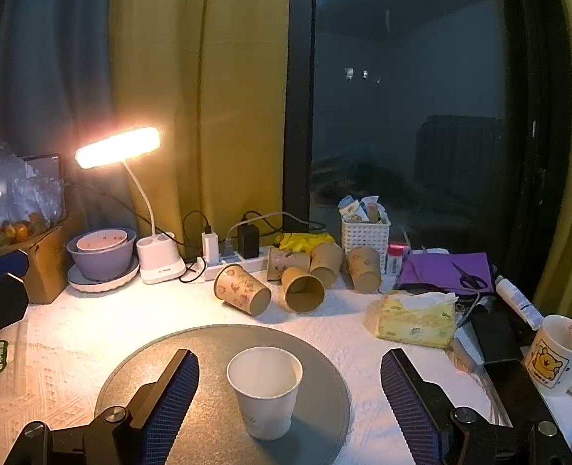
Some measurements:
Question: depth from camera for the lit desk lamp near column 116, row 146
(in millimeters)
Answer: About 448 millimeters

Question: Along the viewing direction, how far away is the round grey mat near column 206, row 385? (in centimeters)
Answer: About 34.2 centimeters

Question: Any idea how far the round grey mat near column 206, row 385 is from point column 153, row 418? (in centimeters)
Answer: About 31.2 centimeters

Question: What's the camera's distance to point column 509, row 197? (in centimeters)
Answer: About 91.7 centimeters

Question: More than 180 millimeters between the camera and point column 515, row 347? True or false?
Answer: True

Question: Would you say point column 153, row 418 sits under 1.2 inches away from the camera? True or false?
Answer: False

